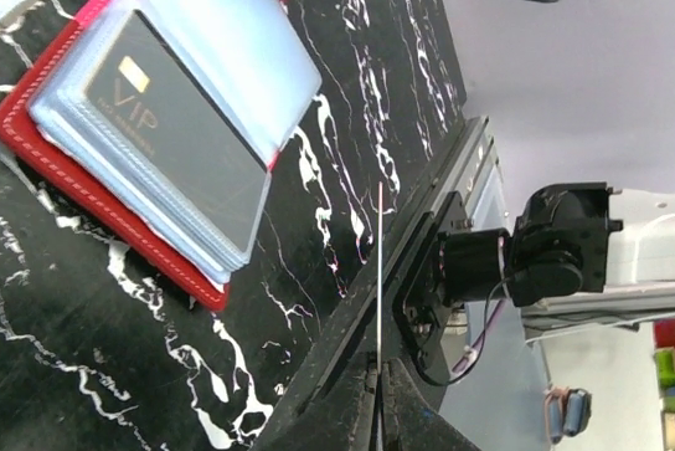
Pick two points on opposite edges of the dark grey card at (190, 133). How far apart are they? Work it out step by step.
Actual span ~ 8.5 cm
Opposite edges: (109, 52), (261, 204)
Span in pixels = sqrt((261 - 109)**2 + (204 - 52)**2) = 215 px
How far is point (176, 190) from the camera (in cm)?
19.9
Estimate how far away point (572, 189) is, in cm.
43.0
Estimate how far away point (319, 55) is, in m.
0.337
